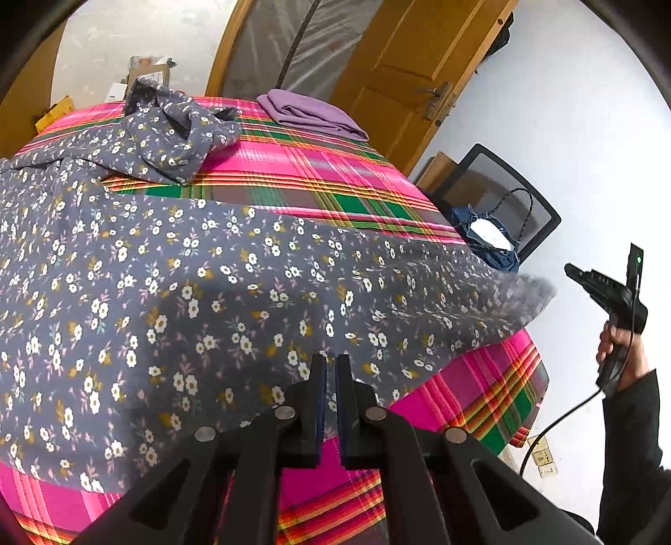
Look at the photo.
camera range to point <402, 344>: 17.0 cm
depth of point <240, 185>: 22.5 cm
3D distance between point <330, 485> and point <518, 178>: 99.3 cm
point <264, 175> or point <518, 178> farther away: Point <518, 178>
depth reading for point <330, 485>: 10.2 cm
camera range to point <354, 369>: 14.6 cm
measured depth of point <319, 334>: 15.1 cm
